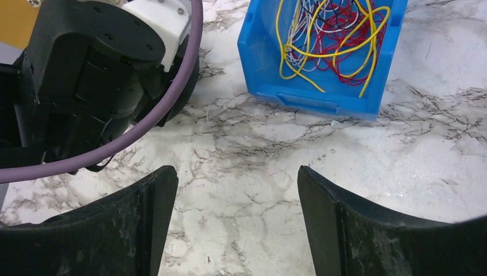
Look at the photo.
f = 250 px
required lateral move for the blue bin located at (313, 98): right
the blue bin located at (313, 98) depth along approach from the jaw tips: 0.135 meters
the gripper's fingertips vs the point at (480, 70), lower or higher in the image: lower
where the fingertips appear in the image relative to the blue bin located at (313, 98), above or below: below
